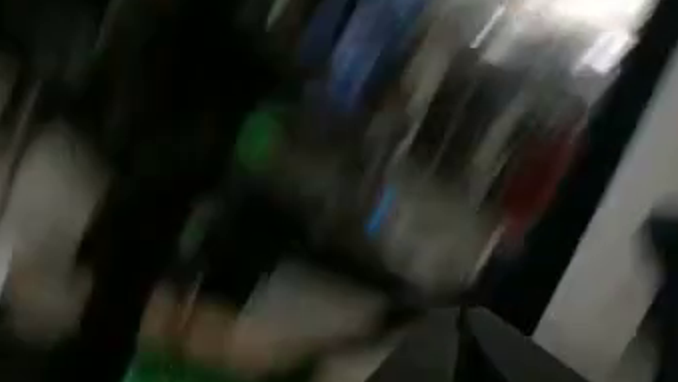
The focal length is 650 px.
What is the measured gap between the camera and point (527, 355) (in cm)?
8.1

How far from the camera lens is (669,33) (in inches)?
19.60

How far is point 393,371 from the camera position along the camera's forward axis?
7.9 cm

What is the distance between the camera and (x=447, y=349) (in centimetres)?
8.5

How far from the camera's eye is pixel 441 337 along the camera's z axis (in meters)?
0.090
